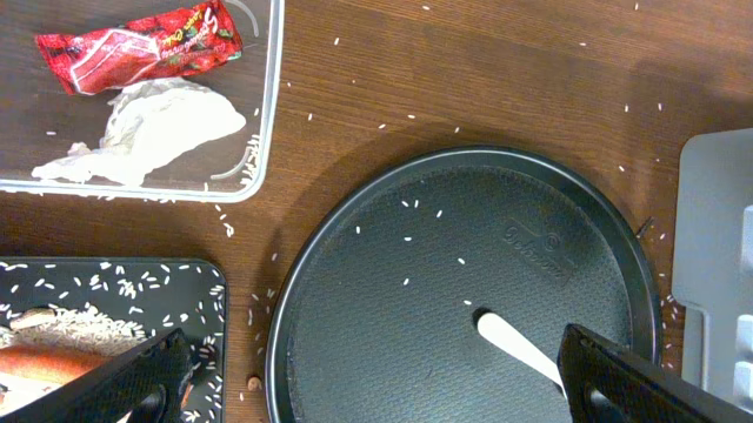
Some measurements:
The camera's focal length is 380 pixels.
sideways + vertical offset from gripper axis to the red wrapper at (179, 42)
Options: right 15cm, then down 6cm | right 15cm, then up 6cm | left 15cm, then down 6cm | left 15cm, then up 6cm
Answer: left 15cm, then up 6cm
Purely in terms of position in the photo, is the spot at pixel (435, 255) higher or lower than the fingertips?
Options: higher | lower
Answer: higher
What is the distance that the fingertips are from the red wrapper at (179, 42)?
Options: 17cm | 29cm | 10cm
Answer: 29cm
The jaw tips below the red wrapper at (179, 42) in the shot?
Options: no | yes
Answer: yes
